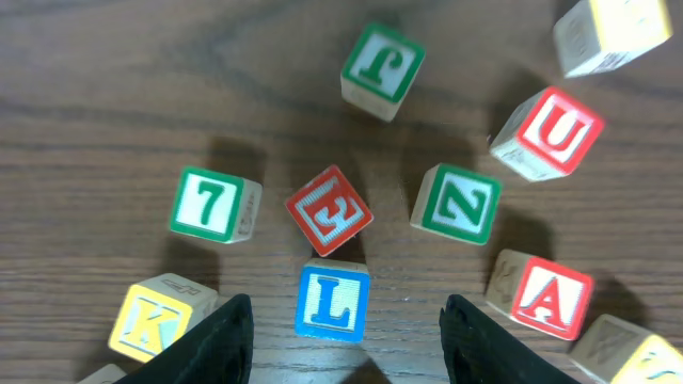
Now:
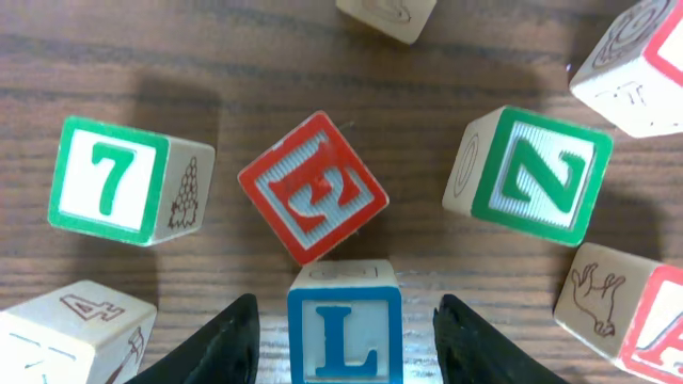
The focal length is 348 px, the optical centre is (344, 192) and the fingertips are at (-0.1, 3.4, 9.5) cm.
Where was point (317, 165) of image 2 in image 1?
[331, 196]
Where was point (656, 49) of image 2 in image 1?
[523, 133]
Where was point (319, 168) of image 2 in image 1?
[332, 197]
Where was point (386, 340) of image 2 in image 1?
[356, 306]
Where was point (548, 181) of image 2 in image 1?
[465, 207]
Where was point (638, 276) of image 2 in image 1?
[522, 265]
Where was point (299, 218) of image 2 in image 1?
[320, 226]
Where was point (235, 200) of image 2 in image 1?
[273, 218]
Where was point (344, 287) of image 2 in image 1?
[336, 269]
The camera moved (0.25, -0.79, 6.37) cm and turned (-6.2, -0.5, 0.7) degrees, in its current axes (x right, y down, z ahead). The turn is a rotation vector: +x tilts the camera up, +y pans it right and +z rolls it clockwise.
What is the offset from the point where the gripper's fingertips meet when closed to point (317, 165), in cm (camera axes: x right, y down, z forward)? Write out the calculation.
Match in image 1: (331, 196)
Lens distortion: small
Without the rotation = (331, 196) rotated by (6.2, 0.5, -0.7) degrees = (334, 158)
Shift in x = 334 - 317 = 17 px
Pixels from centre = 334 - 344 = -10 px
Depth = (focal length * move right - pixels from centre * move ahead) / shift = (348 * 0.25 - (-10) * 6.37) / 17 = (87 - (-63.7)) / 17 = 150.7 / 17 = 8.9 cm
Right of the camera = (x - centre x) * depth / focal length = (317 - 344) * 8.9 / 348 = -0.7 cm
Down from the camera = (y - centre y) * depth / focal length = (165 - 192) * 8.9 / 348 = -0.7 cm
From the fingertips = (right, down, depth) - fingertips = (-0.7, -0.7, 8.9) - (-0.1, 3.4, 9.5) = (-0.6, -4.1, -0.6) cm
Between the fingers? no
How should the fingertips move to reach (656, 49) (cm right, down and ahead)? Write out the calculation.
Match in image 1: (523, 133)
Lens distortion: small
Without the rotation = (523, 133) rotated by (6.2, 0.5, -0.7) degrees = (530, 91)
Shift in x = 530 - 656 = -126 px
Pixels from centre = 530 - 344 = 186 px
Depth = (focal length * move right - pixels from centre * move ahead) / shift = (348 * 0.25 - 186 * 6.37) / (-126) = (87 - 1184.82) / (-126) = -1097.82 / (-126) = 8.7 cm
Right of the camera: about 7.9 cm
Down from the camera: about -3.6 cm
From the fingertips = (right, down, depth) - fingertips = (7.9, -3.6, 8.7) - (-0.1, 3.4, 9.5) = (8.0, -7.0, -0.8) cm
Between the fingers? no
